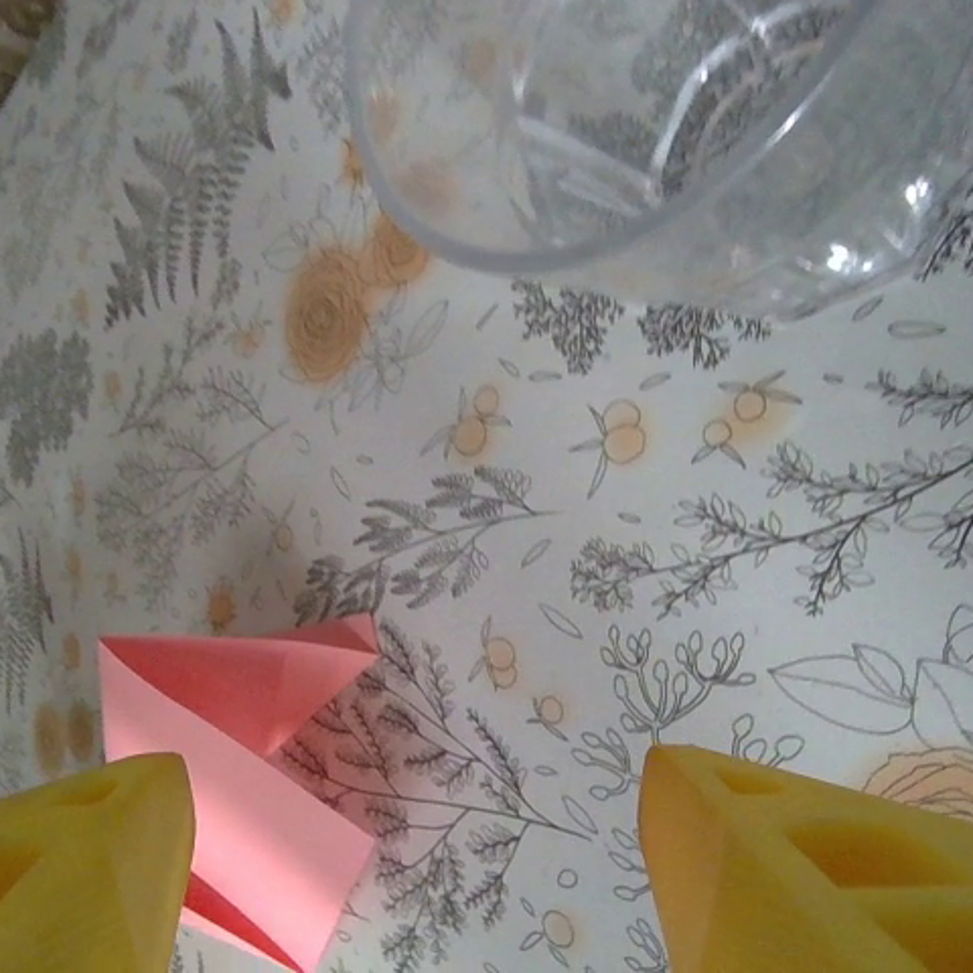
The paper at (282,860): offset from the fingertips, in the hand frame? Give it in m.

left by 0.036 m; down by 0.120 m; forward by 0.089 m

